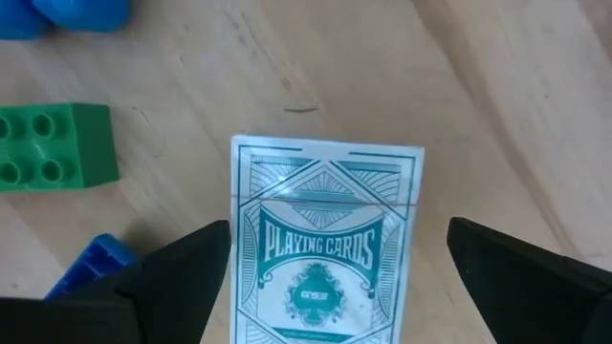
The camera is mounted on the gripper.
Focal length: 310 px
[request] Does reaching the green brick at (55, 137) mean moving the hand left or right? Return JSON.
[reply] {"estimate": "left"}
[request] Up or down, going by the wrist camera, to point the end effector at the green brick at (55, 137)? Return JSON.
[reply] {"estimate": "up"}
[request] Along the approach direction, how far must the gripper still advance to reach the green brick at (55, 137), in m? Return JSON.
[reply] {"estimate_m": 0.011}
